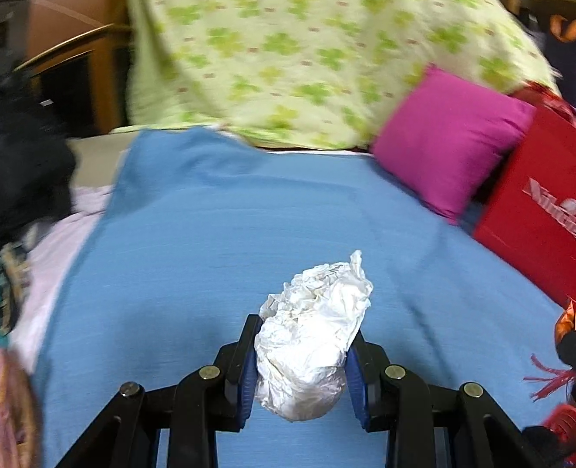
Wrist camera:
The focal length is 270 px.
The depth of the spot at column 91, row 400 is 19 centimetres.
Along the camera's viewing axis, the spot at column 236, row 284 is 34 centimetres out.
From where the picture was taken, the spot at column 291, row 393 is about 9 centimetres away.
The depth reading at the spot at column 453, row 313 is 31 centimetres.
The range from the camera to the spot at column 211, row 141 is 60 centimetres.
